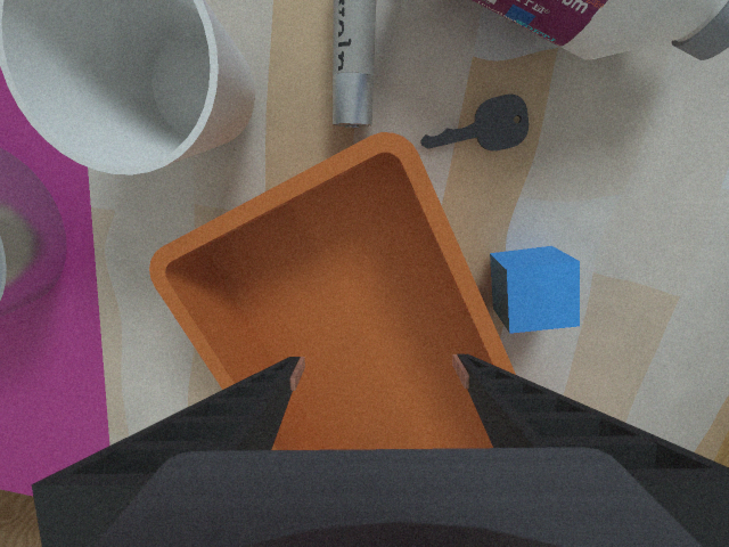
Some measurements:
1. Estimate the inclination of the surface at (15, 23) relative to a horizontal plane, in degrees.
80°
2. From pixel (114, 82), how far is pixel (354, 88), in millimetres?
119 mm
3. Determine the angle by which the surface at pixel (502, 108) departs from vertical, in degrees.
90°
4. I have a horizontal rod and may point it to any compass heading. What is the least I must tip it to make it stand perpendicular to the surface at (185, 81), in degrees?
90°
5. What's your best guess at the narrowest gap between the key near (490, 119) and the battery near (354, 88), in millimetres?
28 mm
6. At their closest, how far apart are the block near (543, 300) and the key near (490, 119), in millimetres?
58 mm
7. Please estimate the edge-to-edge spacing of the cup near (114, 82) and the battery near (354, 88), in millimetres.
43 mm
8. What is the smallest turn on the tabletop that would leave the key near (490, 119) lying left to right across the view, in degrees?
13°
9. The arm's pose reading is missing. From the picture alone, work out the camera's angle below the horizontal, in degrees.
73°
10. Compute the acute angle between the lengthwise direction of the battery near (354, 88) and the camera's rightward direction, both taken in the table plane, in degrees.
88°
